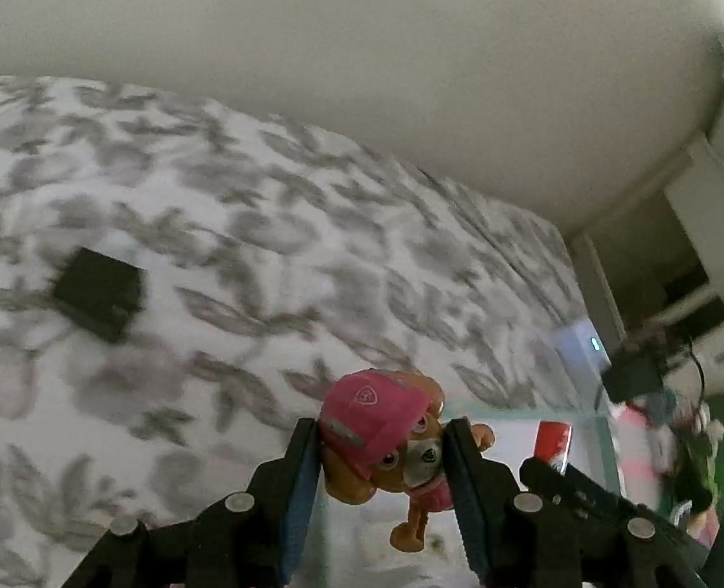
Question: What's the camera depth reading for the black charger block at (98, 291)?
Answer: 186 mm

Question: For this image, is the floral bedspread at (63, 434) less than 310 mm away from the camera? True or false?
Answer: true

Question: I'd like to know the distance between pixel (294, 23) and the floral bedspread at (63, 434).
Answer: 397 mm

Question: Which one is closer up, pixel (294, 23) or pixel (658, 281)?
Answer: pixel (294, 23)

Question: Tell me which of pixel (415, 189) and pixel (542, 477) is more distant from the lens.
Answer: pixel (415, 189)

